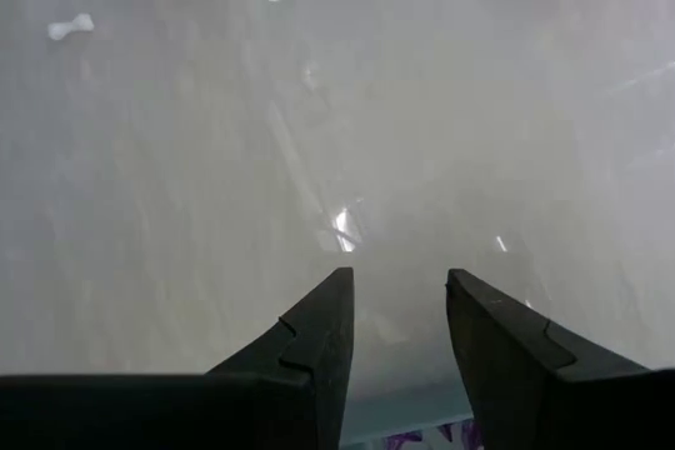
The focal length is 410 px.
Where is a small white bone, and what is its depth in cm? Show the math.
Pixel: (80, 24)
Opposite edges: (48, 33), (91, 20)
Apparent span = sqrt((91 - 48)**2 + (33 - 20)**2) = 45 px
Real span ~ 2.7 cm
Distance from the camera = focal length * real span / apparent span = 410 * 2.7 / 45 = 24.6 cm
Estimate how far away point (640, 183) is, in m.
0.198
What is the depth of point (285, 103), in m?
0.217
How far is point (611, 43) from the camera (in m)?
0.202
